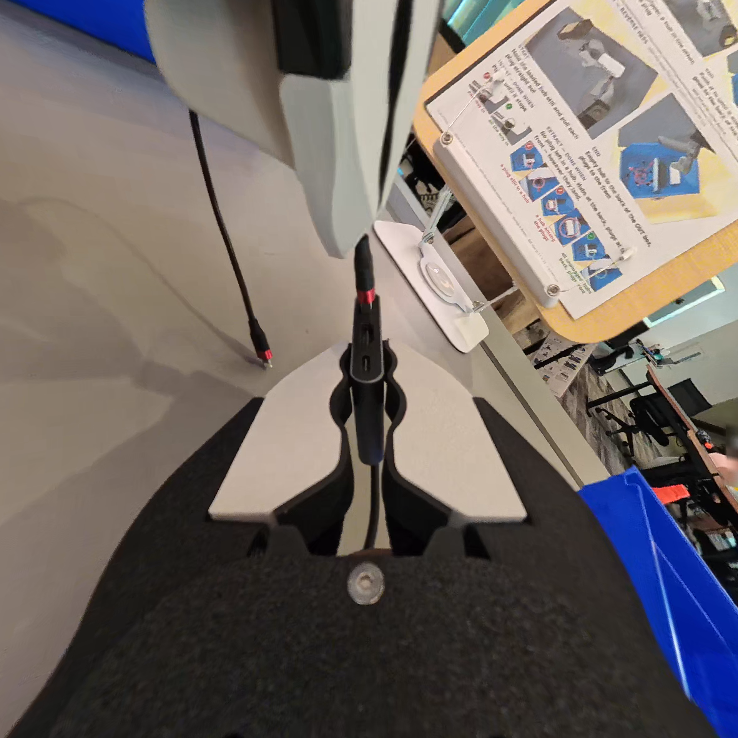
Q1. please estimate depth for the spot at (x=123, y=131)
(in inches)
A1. 8.7 inches

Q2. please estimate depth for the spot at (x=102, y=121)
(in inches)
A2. 8.4 inches

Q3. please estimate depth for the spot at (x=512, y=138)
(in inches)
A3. 12.8 inches

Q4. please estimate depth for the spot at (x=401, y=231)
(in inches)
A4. 19.0 inches

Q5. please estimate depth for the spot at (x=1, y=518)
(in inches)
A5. 4.2 inches

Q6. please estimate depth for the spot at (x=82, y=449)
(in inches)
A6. 5.0 inches

